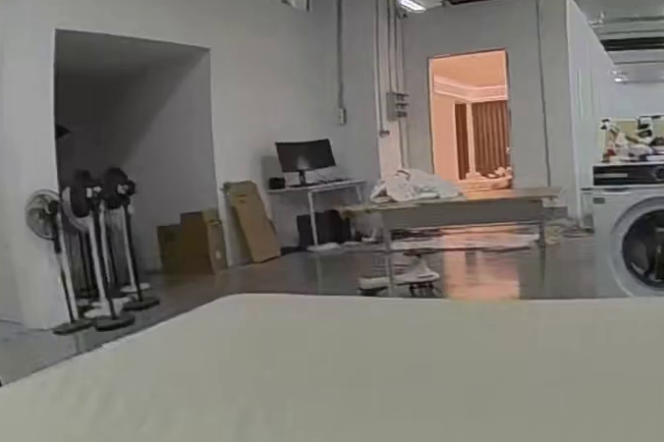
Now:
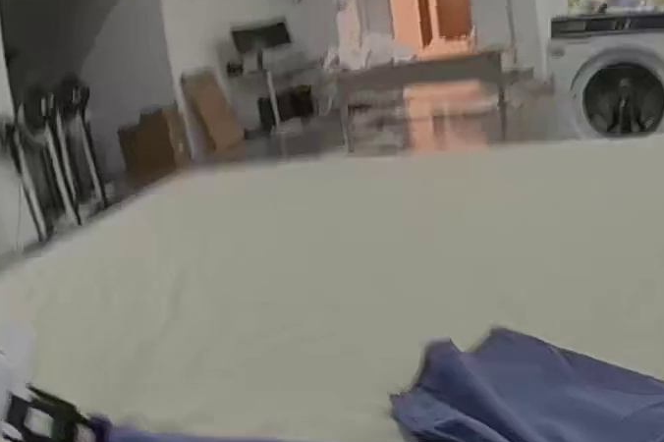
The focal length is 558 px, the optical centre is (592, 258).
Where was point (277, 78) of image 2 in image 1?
[318, 196]
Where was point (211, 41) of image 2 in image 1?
[256, 153]
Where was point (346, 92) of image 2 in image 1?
[388, 224]
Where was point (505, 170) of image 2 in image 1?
[560, 326]
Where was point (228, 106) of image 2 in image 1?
[268, 219]
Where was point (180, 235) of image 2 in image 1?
[237, 359]
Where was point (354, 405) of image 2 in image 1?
out of view
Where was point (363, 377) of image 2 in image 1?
out of view
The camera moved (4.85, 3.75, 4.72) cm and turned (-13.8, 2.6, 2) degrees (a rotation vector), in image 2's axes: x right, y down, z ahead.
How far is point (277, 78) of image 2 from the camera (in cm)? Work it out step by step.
In image 1: (318, 196)
Lens distortion: too large to triangulate
Depth by eye ≈ 558.6 cm
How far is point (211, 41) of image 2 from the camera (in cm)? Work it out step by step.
In image 1: (256, 153)
Lens distortion: too large to triangulate
Depth by eye ≈ 483.3 cm
